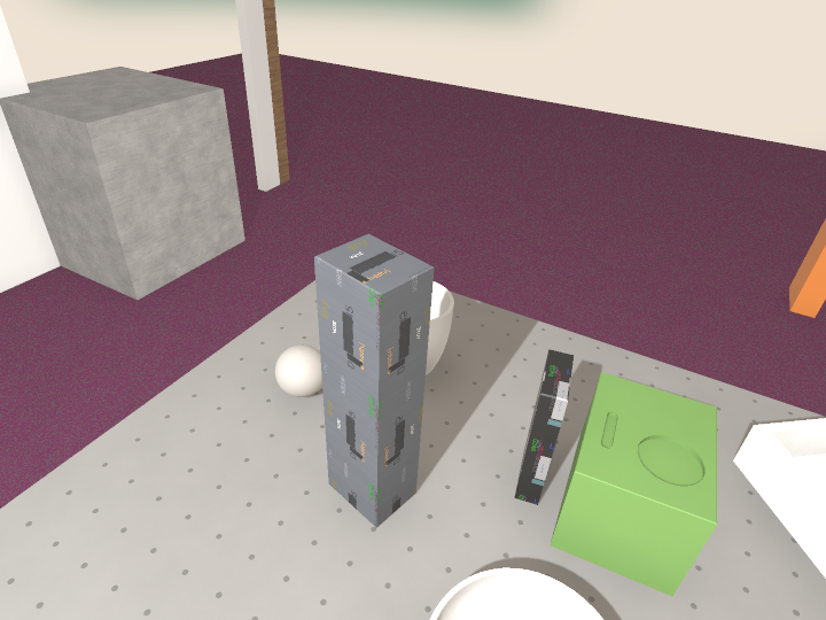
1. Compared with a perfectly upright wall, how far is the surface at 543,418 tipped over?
0 degrees
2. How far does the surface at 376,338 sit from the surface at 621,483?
163 millimetres
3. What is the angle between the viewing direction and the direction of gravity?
55 degrees
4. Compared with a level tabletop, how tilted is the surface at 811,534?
90 degrees
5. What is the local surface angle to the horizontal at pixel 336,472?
90 degrees
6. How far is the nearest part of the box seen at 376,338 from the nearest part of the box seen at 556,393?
69 millimetres
